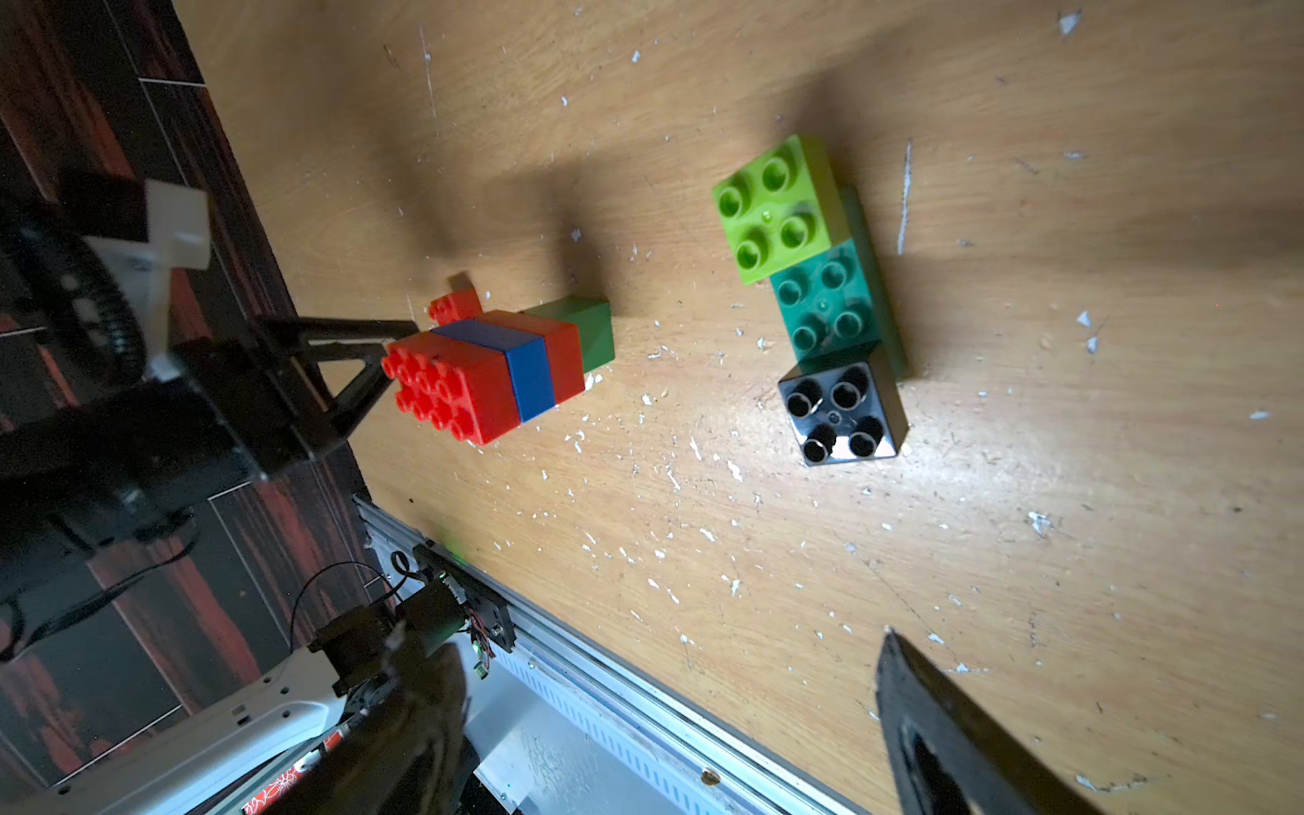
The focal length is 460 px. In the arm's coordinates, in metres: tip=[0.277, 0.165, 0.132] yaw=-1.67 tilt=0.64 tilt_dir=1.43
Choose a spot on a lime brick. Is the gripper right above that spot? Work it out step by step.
Lime brick: at (776, 202)
Where the gripper would land: (812, 472)
Offset right in the image ≈ -0.023 m
Offset up in the image ≈ 0.079 m
Image right, in the arm's axes = (cos(yaw), sin(yaw)) = (cos(-1.67), sin(-1.67)) = (-0.099, -0.995)
Image up, in the arm's axes = (-sin(yaw), cos(yaw)) = (0.995, -0.099)
Move = offset right × image right + offset up × image up = -0.023 × (-0.099, -0.995) + 0.079 × (0.995, -0.099) = (0.081, 0.015) m
Goal = tip + move = (0.277, 0.165) + (0.081, 0.015) = (0.358, 0.180) m
Length of the move = √(0.081² + 0.015²) = 0.082 m
Lined up (within 0.02 m)? 0.082 ≥ 0.02, so no
